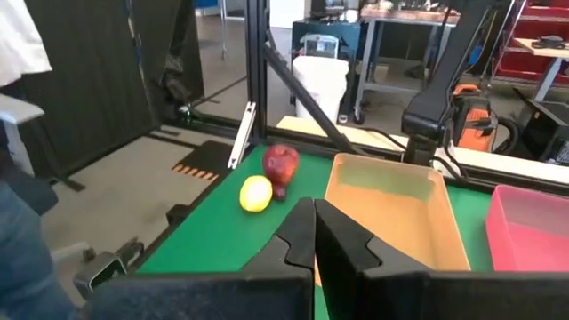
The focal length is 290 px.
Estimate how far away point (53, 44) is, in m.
1.793
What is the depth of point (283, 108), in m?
2.925
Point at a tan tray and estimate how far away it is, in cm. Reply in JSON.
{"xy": [389, 195], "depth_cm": 54.5}
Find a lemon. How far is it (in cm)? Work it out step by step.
Pixel: (255, 194)
Endpoints: (247, 211), (264, 176)
Apparent size = √((264 − 247)² + (211 − 176)²) = 39 px
Real size ≈ 6.4 cm
Distance from the camera = focal length × real size / apparent size = 290 × 6.4 / 39 = 47.6 cm
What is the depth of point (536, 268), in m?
0.415
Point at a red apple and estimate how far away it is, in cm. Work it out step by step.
Pixel: (281, 155)
Endpoints: (263, 159), (295, 169)
Apparent size = √((295 − 263)² + (169 − 159)²) = 34 px
Real size ≈ 6.1 cm
Distance from the camera = focal length × real size / apparent size = 290 × 6.1 / 34 = 52.0 cm
